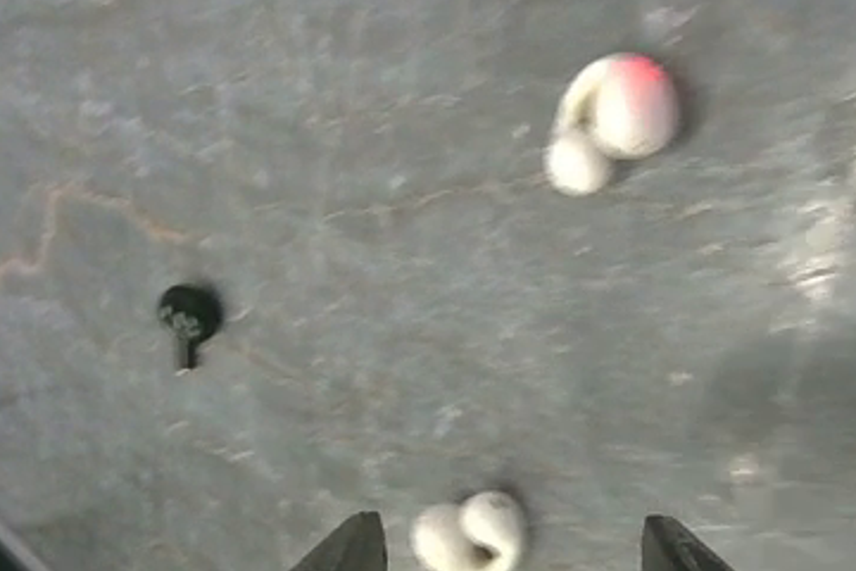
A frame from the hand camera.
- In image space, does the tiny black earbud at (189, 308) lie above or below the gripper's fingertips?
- above
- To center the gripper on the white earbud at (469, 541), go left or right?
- left
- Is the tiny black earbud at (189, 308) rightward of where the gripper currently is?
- no
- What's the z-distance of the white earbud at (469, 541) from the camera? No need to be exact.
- approx. 9 inches
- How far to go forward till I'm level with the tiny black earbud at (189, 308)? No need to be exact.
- approx. 5 inches
